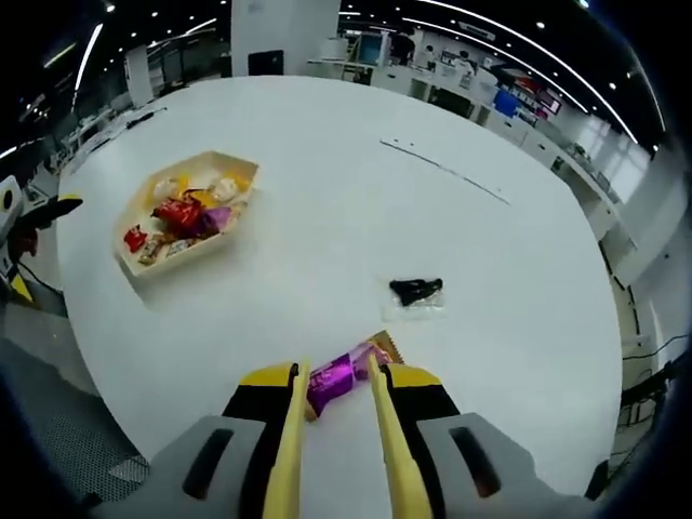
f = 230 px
Please determine how far apart the spot at pixel (269,138) and the spot at pixel (307,277) are. In centimeters, please. Number only. 31.8
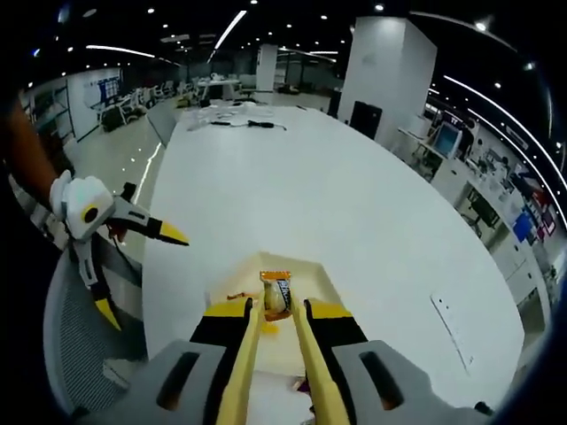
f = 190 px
Please determine how far apart the spot at pixel (181,201) and the wrapped snack near (276,293) are. In centimeters, please. Number only. 42.7
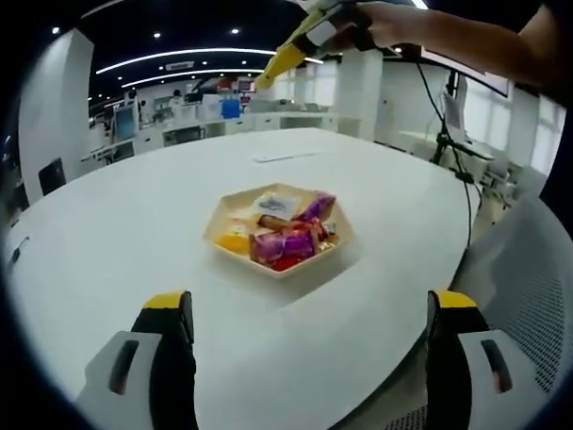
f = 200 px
Please determine how far apart the spot at pixel (393,226) and the spot at pixel (206,169) are. In centimeters, please. Number only. 52.9
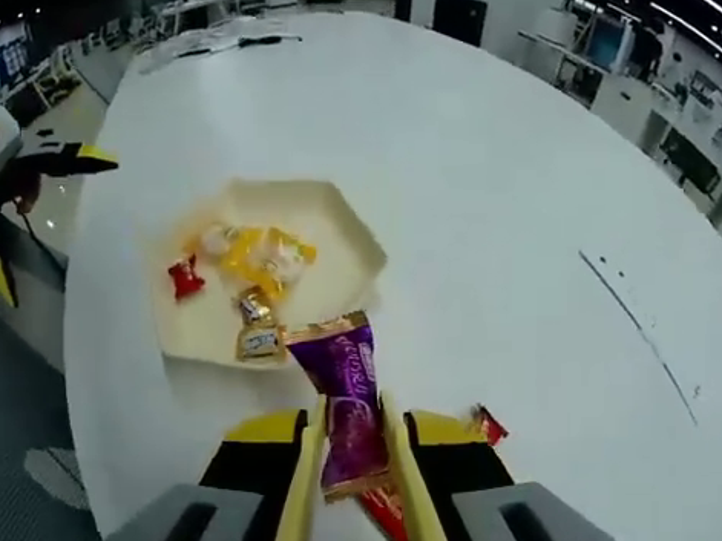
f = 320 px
Please determine how far apart the red packet near (385,517) and the purple snack packet near (350,408) are. In centimeters, please. Number only. 11.5
